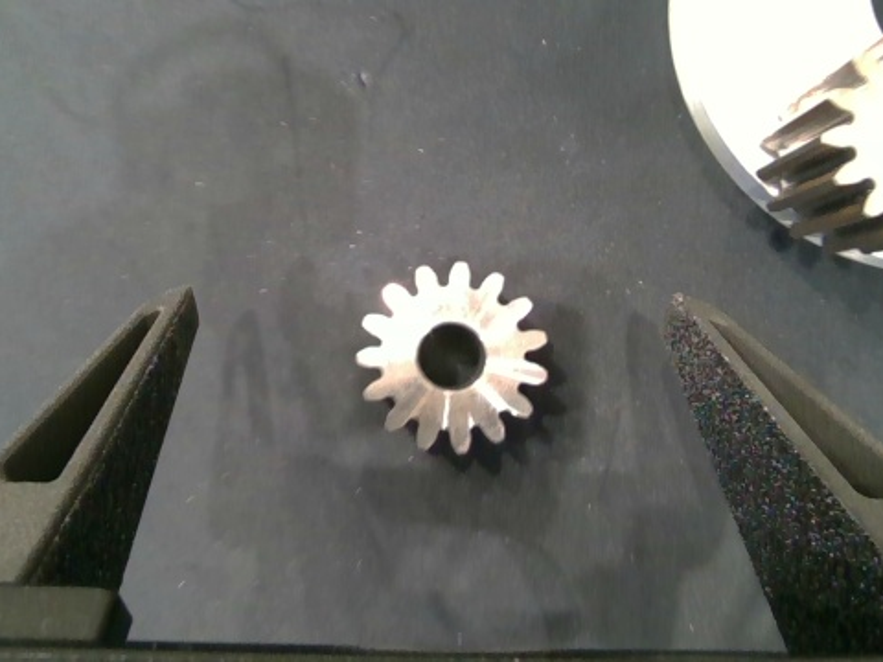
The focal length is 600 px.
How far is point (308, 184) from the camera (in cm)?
16.1
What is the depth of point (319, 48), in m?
0.16
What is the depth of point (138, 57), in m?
0.17
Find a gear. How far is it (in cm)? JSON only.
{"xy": [455, 342], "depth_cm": 13.6}
